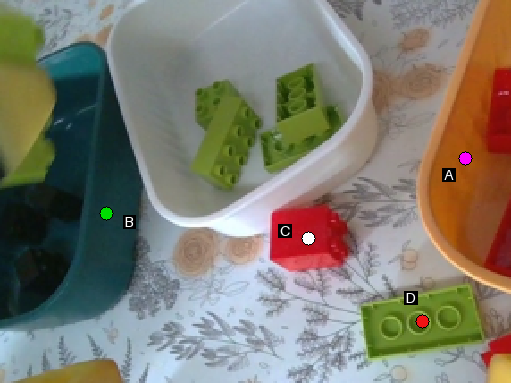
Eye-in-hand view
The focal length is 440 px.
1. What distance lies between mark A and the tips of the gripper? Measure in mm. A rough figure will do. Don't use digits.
one hundred ninety-seven millimetres
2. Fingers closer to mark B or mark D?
mark D
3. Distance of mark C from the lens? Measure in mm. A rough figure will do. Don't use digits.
two hundred sixty-eight millimetres
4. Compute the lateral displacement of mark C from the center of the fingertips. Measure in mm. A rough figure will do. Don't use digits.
five millimetres right
